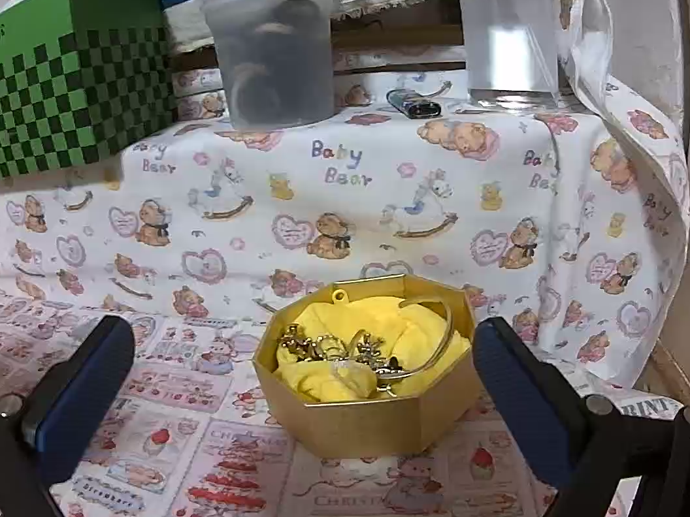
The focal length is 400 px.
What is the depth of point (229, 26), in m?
0.240
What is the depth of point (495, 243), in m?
0.236
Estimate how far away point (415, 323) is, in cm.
23.1
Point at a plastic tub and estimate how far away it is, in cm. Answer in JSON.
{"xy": [269, 19], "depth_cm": 23.2}
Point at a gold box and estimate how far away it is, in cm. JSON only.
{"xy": [407, 423], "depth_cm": 15.2}
